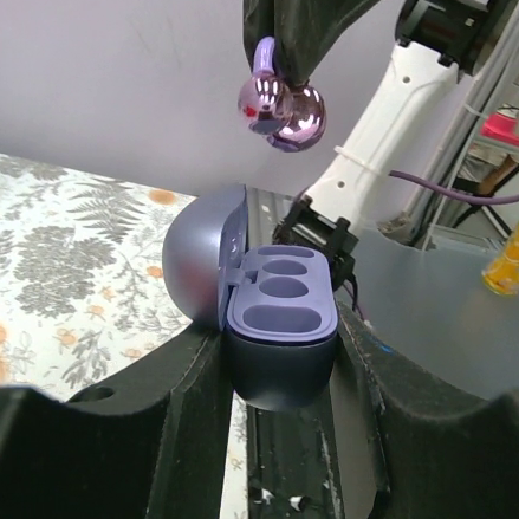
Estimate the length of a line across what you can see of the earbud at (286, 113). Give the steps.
Actual size ≈ 2.2 cm
Endpoints: (253, 74), (312, 143)
Apparent size = √((312 - 253)² + (143 - 74)²) = 91 px
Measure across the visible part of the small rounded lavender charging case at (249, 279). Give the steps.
Actual size ≈ 5.5 cm
Endpoints: (195, 200), (324, 387)
Apparent size = √((324 - 195)² + (387 - 200)²) = 227 px
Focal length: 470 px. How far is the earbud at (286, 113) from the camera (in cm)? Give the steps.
Depth = focal length · actual size / apparent size = 470 · 2.2 / 91 = 11.4 cm
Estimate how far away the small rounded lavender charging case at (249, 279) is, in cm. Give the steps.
Depth = focal length · actual size / apparent size = 470 · 5.5 / 227 = 11.4 cm
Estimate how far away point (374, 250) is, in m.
0.765
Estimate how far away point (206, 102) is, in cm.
68.8
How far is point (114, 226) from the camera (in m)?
0.602
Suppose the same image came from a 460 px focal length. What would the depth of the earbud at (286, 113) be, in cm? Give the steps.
Depth = focal length · actual size / apparent size = 460 · 2.2 / 91 = 11.1 cm
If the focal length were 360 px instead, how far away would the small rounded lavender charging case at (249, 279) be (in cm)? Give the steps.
Depth = focal length · actual size / apparent size = 360 · 5.5 / 227 = 8.7 cm
